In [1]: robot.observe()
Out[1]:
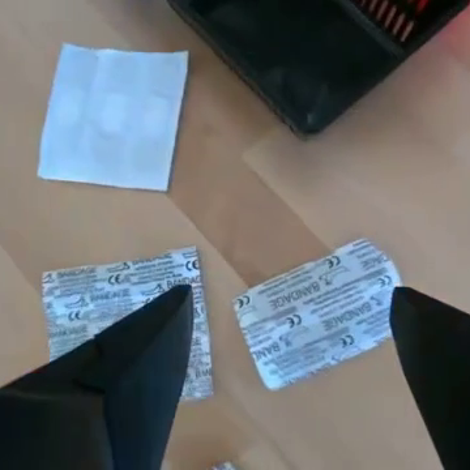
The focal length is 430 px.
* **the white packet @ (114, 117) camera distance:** 10 inches
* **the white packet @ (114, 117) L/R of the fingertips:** Left
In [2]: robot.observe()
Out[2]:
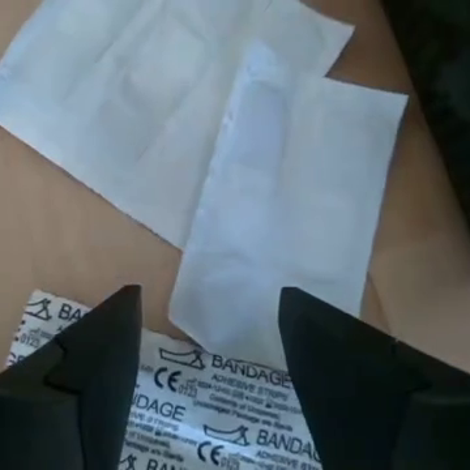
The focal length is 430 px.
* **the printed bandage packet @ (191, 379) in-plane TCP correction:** 0 inches left, 1 inch down
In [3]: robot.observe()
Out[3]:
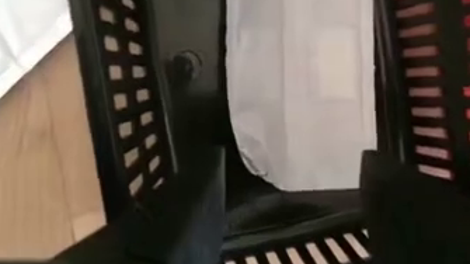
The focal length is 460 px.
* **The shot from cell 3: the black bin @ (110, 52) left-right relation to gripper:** Left
